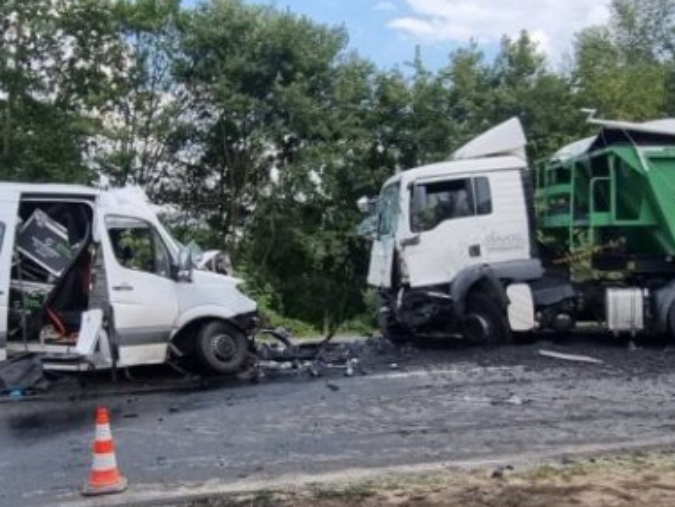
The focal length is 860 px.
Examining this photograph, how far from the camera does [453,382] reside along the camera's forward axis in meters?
9.77

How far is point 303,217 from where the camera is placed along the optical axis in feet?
76.0

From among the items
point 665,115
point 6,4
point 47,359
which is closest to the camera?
point 47,359

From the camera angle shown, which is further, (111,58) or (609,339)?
(111,58)

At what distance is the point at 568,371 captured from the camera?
10271 millimetres

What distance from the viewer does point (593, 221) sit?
12.4 m

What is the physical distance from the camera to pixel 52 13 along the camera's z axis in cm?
2199

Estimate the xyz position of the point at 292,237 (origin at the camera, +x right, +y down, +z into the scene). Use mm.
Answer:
(-1184, -427, 22908)

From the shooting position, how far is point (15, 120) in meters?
22.3

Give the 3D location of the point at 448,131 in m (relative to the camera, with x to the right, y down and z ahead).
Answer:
(2.94, -3.22, 22.83)

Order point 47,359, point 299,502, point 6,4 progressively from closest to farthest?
point 299,502 < point 47,359 < point 6,4

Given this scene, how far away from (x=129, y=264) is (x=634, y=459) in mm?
6339

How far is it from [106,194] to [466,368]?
486 centimetres

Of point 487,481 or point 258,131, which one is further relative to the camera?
point 258,131

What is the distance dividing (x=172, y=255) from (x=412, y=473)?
5420mm

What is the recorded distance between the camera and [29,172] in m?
22.1

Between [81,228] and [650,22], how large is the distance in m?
31.6

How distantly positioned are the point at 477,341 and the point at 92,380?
5.09 meters

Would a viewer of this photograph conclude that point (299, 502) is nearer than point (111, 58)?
Yes

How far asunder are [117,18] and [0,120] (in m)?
4.02

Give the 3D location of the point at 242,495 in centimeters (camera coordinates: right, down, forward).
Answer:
(-61, 156, 560)

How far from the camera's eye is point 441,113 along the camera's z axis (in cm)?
2321

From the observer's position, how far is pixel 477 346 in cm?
1188
